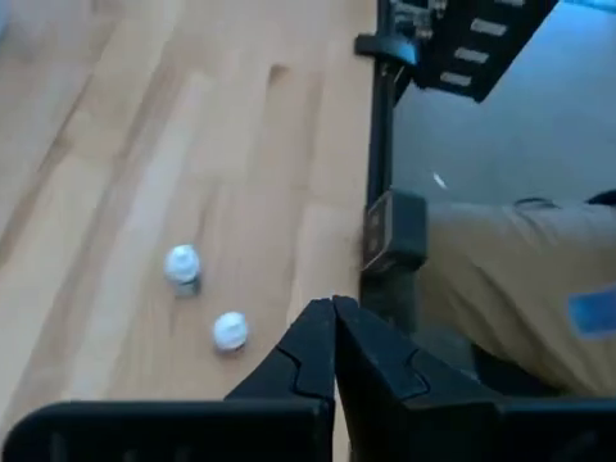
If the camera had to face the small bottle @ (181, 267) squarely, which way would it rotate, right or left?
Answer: Left
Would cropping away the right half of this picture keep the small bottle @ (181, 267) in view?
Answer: Yes
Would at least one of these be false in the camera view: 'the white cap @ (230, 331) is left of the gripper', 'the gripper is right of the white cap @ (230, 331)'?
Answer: No
